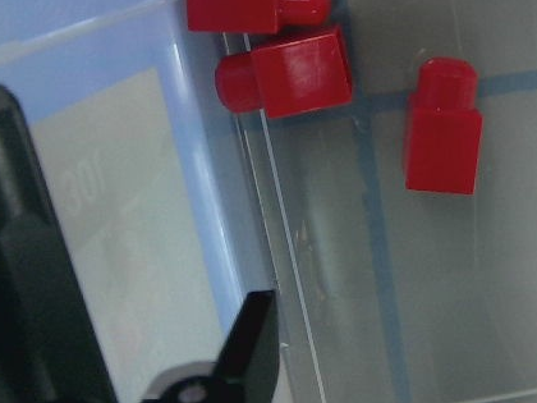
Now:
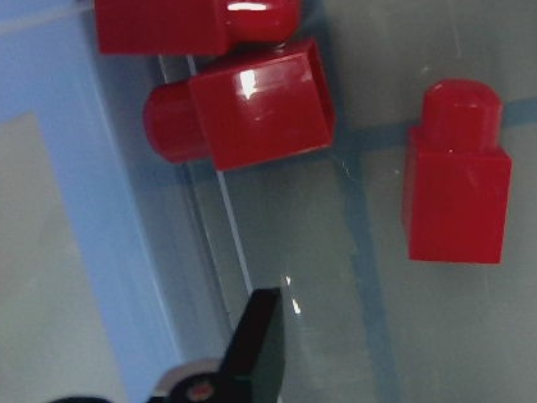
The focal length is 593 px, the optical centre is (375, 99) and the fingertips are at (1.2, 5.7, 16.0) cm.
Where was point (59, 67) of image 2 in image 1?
[162, 40]
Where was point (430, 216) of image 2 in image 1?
[422, 157]
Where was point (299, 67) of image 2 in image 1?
[329, 44]
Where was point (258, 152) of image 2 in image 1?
[297, 106]
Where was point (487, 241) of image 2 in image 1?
[463, 176]
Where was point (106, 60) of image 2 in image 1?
[192, 36]
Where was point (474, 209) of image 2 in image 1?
[454, 152]
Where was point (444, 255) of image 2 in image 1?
[430, 186]
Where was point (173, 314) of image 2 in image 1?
[227, 231]
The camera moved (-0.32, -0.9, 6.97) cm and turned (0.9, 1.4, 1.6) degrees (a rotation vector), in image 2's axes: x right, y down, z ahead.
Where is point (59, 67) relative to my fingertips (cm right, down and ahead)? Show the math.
In image 1: (162, 40)
Lens distortion: small
Without the rotation = (162, 40) rotated by (-0.9, -1.4, -1.6) degrees = (144, 55)
Parallax in x = 144 − 59 = 85 px
Pixels from centre = 144 − 375 = -231 px
Depth = (focal length × move right − pixels from centre × move ahead) ÷ parallax = (593 × (-0.32) − (-231) × 6.97) ÷ 85 = (-189.76 − (-1610.07)) ÷ 85 = 1420.31 ÷ 85 = 16.7 cm
Right of the camera = (x − centre x) × depth ÷ focal length = (59 − 375) × 16.7 ÷ 593 = -8.9 cm
Down from the camera = (y − centre y) × depth ÷ focal length = (67 − 99) × 16.7 ÷ 593 = -0.9 cm
Offset = (right, down, depth) − fingertips = (-8.9, -0.9, 16.7) − (1.2, 5.7, 16.0) = (-10.1, -6.6, 0.7) cm
Would closing now pinch that exact spot? no
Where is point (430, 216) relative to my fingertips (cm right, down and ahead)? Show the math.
In image 1: (422, 157)
Lens distortion: small
Without the rotation = (422, 157) rotated by (-0.9, -1.4, -1.6) degrees = (409, 165)
Parallax in y = 165 − 216 = -51 px
Pixels from centre = 165 − 99 = 66 px
Depth = (focal length × move down − pixels from centre × move ahead) ÷ parallax = (593 × (-0.9) − 66 × 6.97) ÷ (-51) = (-533.7 − 460.02) ÷ (-51) = -993.72 ÷ (-51) = 19.5 cm
Right of the camera = (x − centre x) × depth ÷ focal length = (430 − 375) × 19.5 ÷ 593 = 1.8 cm
Down from the camera = (y − centre y) × depth ÷ focal length = (216 − 99) × 19.5 ÷ 593 = 3.8 cm
Offset = (right, down, depth) − fingertips = (1.8, 3.8, 19.5) − (1.2, 5.7, 16.0) = (0.6, -1.9, 3.5) cm
Would closing now pinch that exact spot? no
